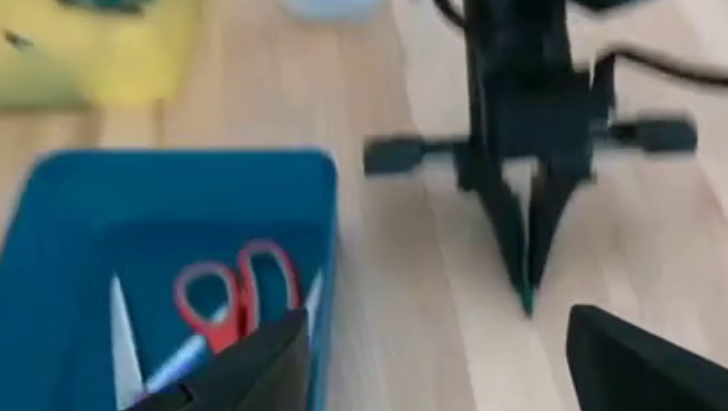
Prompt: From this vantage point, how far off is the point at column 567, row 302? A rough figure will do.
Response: approximately 34 cm

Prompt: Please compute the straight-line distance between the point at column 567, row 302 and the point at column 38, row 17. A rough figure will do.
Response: approximately 49 cm

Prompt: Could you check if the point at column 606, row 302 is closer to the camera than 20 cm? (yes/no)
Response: no

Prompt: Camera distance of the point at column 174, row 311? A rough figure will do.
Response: approximately 36 cm

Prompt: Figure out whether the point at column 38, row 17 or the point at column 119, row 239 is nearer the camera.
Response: the point at column 119, row 239

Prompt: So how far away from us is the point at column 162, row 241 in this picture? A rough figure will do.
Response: approximately 38 cm

